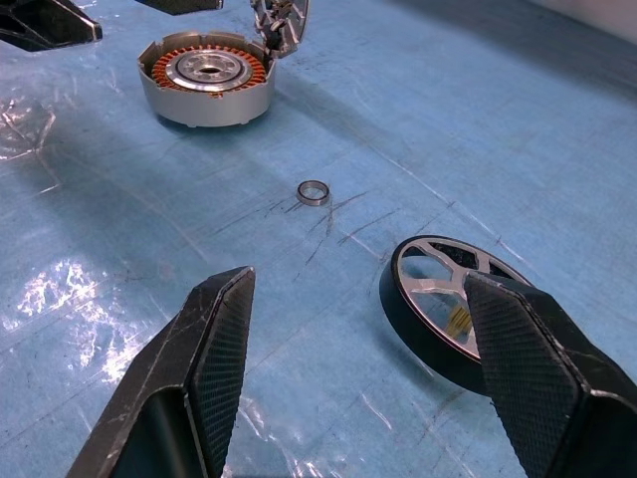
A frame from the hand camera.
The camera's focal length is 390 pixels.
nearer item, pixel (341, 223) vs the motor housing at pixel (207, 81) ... Pixel (341, 223).
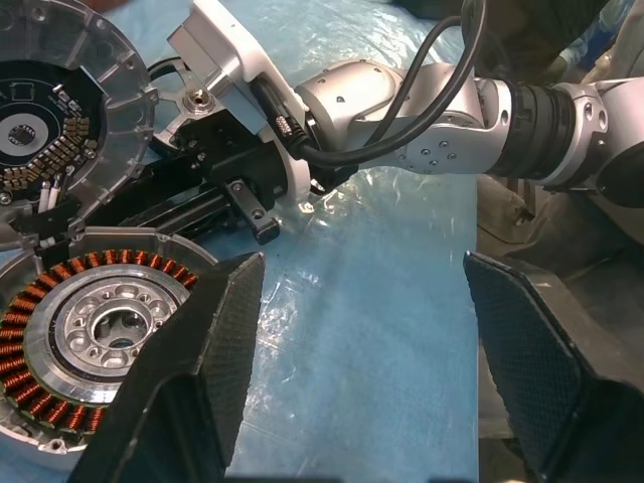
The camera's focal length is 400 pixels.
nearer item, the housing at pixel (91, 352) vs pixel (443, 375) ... The housing at pixel (91, 352).
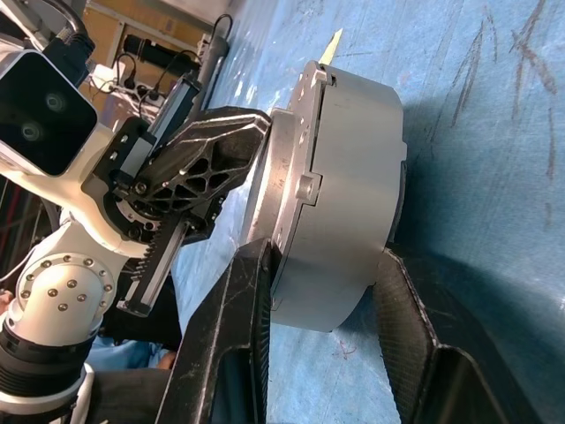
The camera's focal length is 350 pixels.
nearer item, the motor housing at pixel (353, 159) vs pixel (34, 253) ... The motor housing at pixel (353, 159).
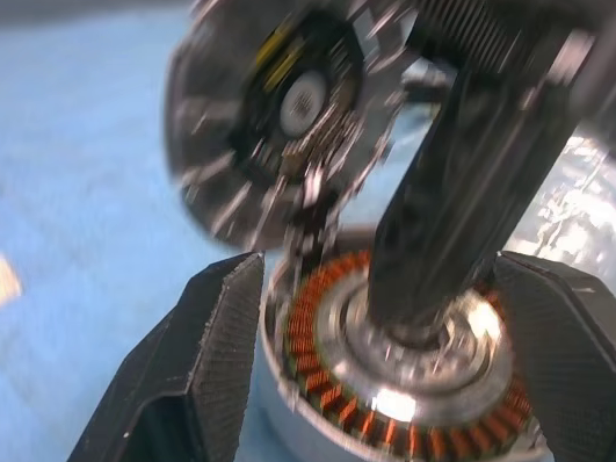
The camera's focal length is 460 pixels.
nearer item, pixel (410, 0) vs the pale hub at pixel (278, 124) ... Pixel (410, 0).
